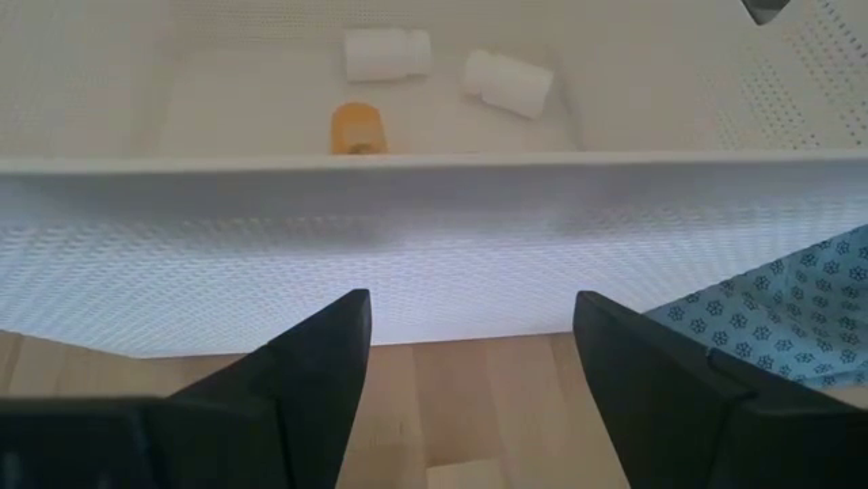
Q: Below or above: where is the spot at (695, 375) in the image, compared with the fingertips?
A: Below
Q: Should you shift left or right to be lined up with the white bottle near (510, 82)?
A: right
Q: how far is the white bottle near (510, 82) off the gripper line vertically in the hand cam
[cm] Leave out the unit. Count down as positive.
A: -5
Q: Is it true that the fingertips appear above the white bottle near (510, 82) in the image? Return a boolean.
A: False
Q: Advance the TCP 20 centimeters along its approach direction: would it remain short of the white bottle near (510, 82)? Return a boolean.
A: True
